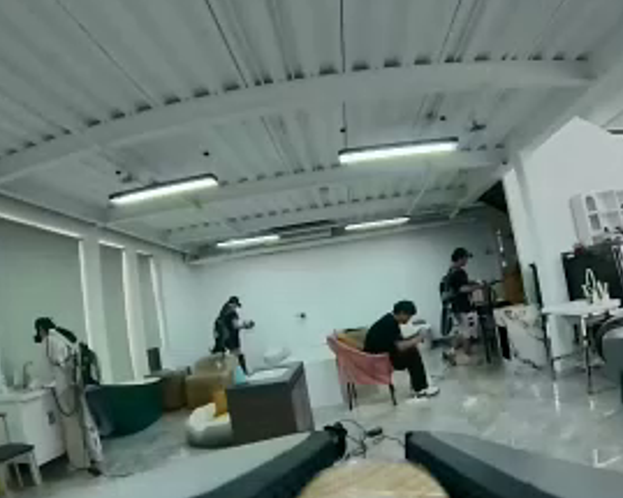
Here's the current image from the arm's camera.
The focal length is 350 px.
**Question:** How far back from the lens is pixel (167, 258), in m? Round it. Reply in plain English.
**Answer:** Somewhere near 6.2 meters.

**Question:** Order pixel (582, 72) and pixel (151, 188) by distance to the camera: which is closest? Reply in plain English.
**Answer:** The closer one is pixel (582, 72).

**Question:** What's the depth to pixel (311, 135), in m? Round it. Reply in plain English.
**Answer:** 3.5 meters or so.

**Question:** Estimate the camera's range to pixel (348, 374). Answer in m. Round it. Reply in plain English.
**Answer:** I'd say 3.7 meters.

**Question:** What's the depth to pixel (313, 223), in m? Round it. Reply in plain English.
**Answer:** Its depth is about 5.8 meters.

**Question:** the camera and pixel (341, 418) less than 2 meters apart?
**Answer:** no

